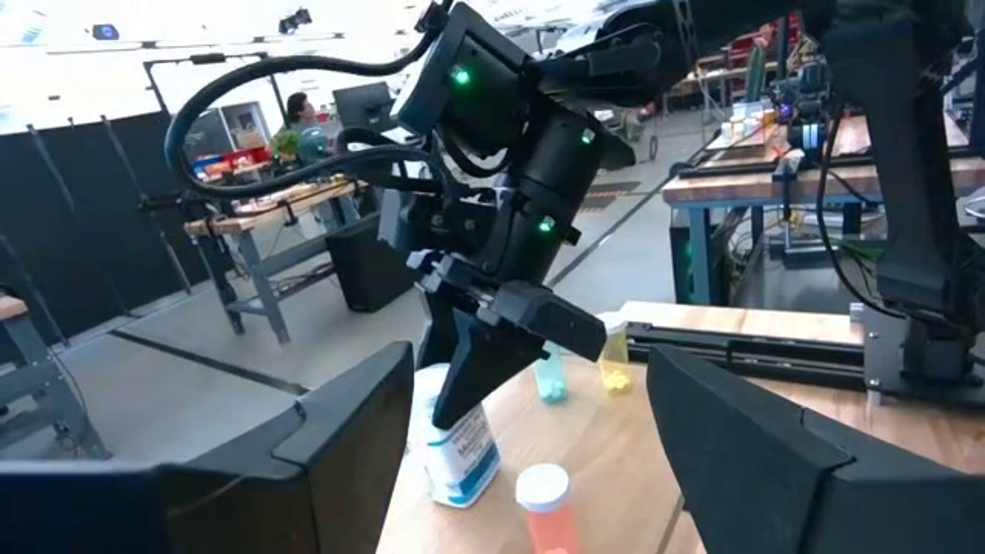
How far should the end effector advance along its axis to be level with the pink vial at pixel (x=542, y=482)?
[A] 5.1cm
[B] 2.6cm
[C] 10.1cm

[C]

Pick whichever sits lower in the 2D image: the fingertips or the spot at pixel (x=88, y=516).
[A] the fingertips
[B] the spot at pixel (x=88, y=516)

[B]

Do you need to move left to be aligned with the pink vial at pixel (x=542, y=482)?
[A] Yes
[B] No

[B]

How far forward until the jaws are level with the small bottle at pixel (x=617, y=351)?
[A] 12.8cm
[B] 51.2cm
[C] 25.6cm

[C]

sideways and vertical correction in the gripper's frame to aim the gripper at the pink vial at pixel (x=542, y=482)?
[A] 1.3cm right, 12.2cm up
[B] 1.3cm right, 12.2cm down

[B]

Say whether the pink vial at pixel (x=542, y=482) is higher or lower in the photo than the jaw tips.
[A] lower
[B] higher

[A]

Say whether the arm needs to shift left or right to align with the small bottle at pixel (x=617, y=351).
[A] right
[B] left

[A]

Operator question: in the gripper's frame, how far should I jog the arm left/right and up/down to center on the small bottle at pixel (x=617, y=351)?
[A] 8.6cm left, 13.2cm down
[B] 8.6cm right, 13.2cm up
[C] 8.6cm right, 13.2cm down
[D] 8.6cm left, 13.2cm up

[C]

